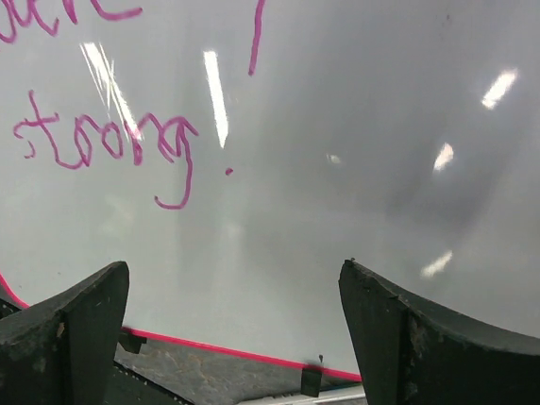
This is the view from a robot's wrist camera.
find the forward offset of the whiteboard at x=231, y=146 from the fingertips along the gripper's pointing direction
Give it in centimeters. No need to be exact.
6 cm
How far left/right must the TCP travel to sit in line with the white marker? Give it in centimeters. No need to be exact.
8 cm to the right
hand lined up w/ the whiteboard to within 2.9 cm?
Yes
